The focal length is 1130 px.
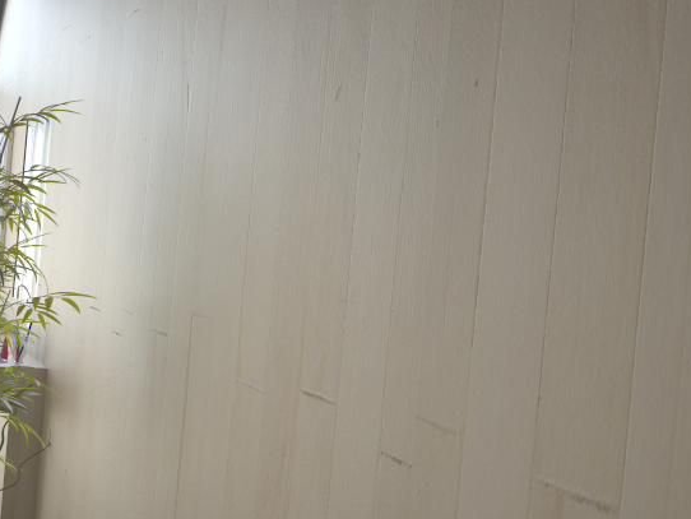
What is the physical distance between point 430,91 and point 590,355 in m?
0.61

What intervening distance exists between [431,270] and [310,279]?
0.48 meters

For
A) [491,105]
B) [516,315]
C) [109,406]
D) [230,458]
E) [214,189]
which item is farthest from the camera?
[109,406]

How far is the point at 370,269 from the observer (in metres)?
2.01

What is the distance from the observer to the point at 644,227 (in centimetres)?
136

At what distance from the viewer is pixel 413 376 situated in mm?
1838

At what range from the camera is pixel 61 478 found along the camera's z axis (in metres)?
4.17

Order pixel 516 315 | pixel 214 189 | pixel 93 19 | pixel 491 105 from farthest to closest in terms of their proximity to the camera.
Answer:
pixel 93 19
pixel 214 189
pixel 491 105
pixel 516 315

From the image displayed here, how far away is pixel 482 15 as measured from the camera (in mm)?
1727

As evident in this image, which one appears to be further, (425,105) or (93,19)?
(93,19)

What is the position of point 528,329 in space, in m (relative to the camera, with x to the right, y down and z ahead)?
(0.25, 0.10, 1.56)

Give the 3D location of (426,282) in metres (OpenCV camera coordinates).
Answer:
(0.13, 0.04, 1.82)

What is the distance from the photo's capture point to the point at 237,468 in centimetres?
253

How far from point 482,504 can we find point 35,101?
4179mm

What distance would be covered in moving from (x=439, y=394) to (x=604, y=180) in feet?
1.60

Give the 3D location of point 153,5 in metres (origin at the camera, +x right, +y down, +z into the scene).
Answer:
(-0.59, -0.78, 3.49)

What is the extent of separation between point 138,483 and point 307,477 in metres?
1.20

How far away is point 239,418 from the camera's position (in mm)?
2546

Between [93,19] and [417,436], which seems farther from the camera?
[93,19]

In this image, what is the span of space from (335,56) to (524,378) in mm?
902

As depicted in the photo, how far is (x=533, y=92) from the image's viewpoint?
159cm

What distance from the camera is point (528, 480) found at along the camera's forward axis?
153 centimetres
